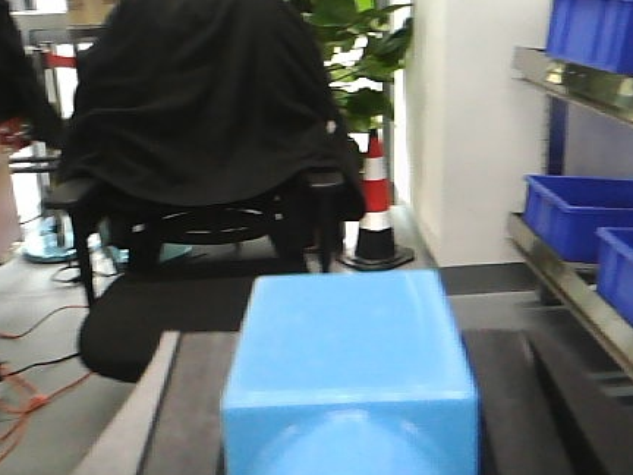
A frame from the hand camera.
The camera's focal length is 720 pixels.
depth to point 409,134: 2.78 m
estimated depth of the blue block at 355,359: 0.09 m
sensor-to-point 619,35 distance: 1.50 m
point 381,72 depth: 2.62 m
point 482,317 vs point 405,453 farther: point 482,317
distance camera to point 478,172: 2.30 m
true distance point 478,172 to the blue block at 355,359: 2.28 m
